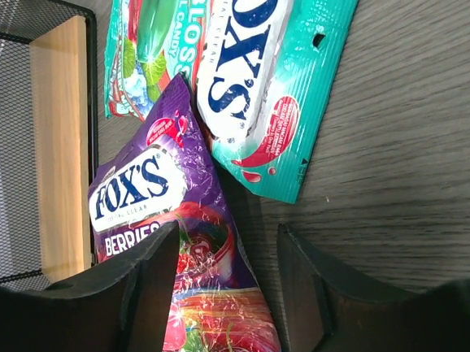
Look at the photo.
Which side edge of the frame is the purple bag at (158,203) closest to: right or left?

left

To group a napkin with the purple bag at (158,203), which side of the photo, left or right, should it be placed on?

left

